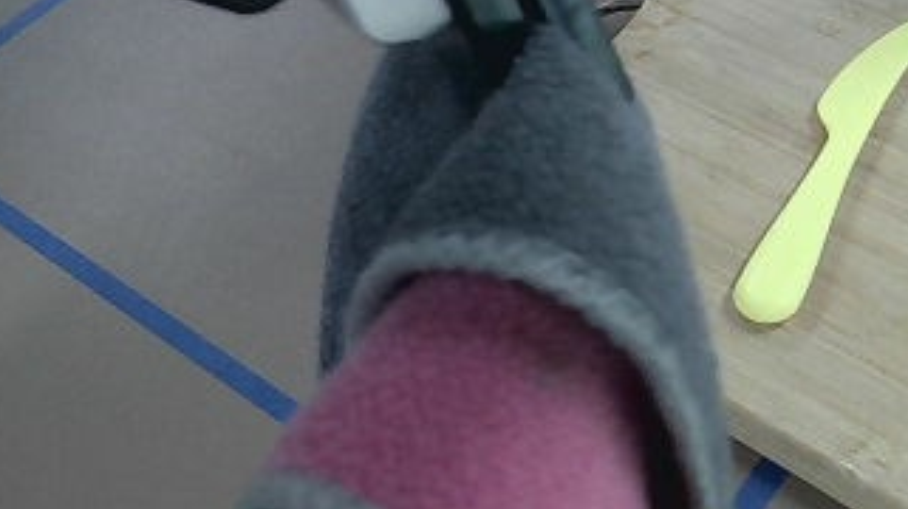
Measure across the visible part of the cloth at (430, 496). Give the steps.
True span ~ 5.0 cm
Edges: (247, 496), (719, 496)
Span in pixels = 719 - 247 = 472 px
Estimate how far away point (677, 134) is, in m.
0.509
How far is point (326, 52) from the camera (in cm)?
58.3
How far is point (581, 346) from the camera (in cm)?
13.5
